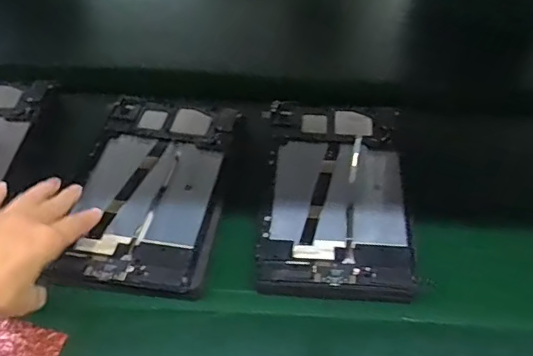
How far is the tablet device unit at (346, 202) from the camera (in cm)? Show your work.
Edge pixels: (336, 108), (336, 298)
Physical span: about 19.9 cm
Apparent span = 298 - 108 = 190 px
Focal length: about 500 px
Distance = focal length * physical span / apparent span = 500 * 19.9 / 190 = 52.4 cm
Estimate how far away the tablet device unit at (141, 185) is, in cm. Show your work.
Edge pixels: (168, 101), (121, 290)
Physical span: about 19.9 cm
Apparent span = sqrt((168 - 121)^2 + (290 - 101)^2) = 195 px
Distance = focal length * physical span / apparent span = 500 * 19.9 / 195 = 51.0 cm
